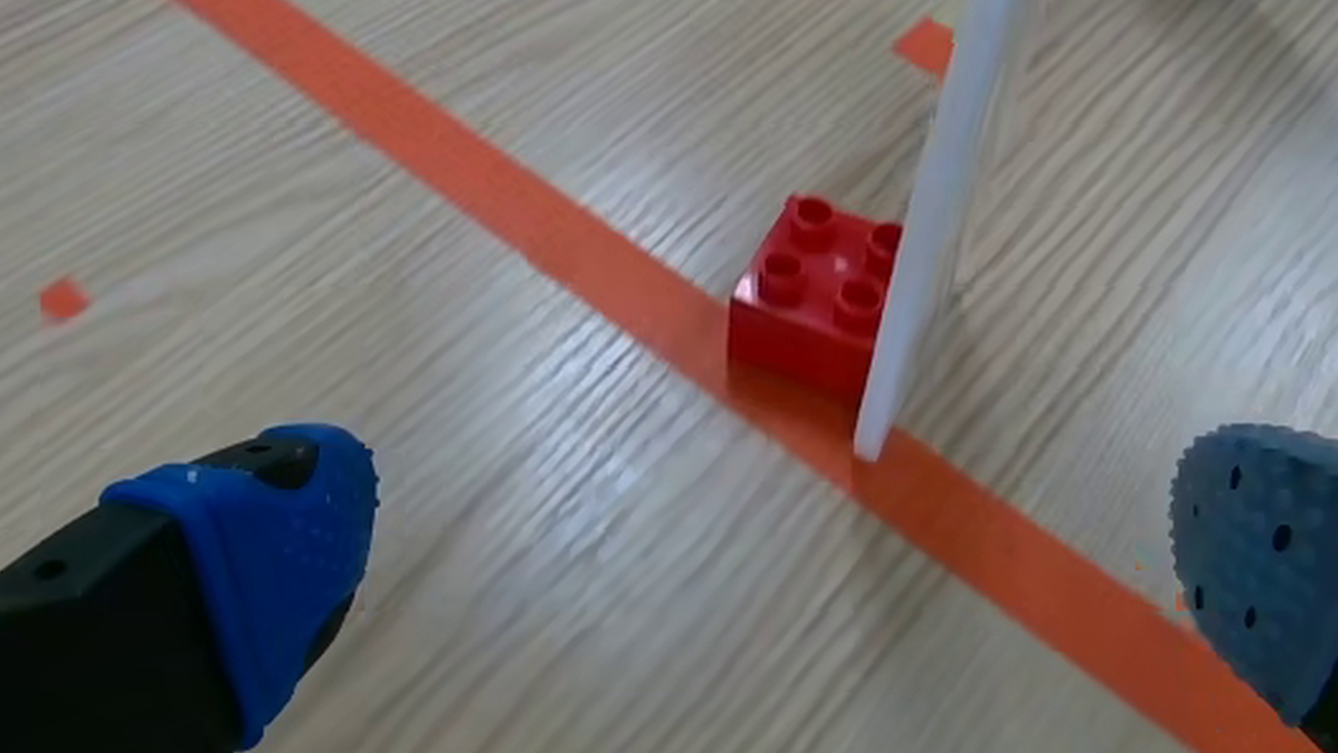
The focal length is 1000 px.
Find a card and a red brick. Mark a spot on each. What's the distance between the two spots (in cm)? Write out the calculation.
Card: pixel (984, 82), depth ≈ 13.1 cm
Red brick: pixel (822, 295), depth ≈ 19.6 cm
Gap across the image ≈ 2.4 cm
Depth gap = 19.6 − 13.1 = 6.5 cm
Straight-line distance = √(gap across the image² + depth gap²) = √(2.4² + 6.5²) = 6.9 cm
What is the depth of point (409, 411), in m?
0.198
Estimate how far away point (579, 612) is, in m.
0.179
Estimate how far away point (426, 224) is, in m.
0.223
